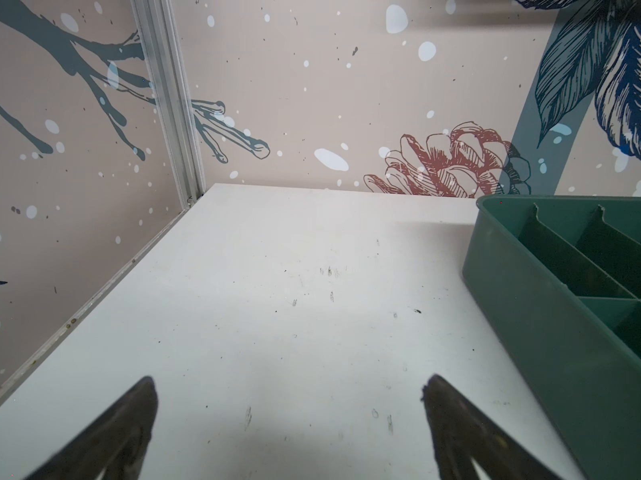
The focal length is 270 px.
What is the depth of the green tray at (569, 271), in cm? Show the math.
Real size ≈ 21.0 cm
Edge pixels: (568, 197), (568, 447)
Size in the image = 447 - 197 = 250 px
Depth = focal length · real size / size in the image = 270 · 21.0 / 250 = 22.7 cm
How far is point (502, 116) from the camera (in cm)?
41.1
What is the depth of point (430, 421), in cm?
9.1
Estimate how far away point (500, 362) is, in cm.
22.0
